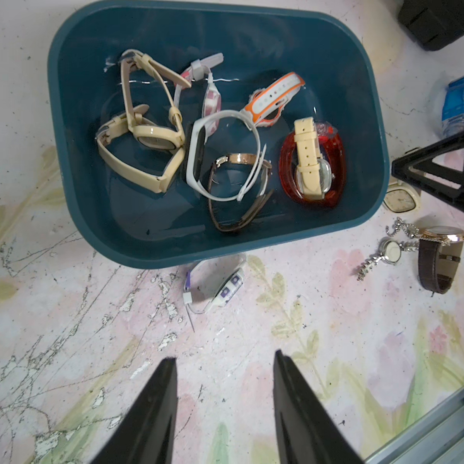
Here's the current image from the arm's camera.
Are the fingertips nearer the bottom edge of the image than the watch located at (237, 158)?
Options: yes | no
yes
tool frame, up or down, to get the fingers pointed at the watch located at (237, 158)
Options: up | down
up
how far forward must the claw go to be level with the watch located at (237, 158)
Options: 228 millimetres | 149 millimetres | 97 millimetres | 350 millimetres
149 millimetres
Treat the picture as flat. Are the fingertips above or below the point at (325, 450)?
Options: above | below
above
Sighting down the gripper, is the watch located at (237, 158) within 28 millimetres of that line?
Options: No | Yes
No
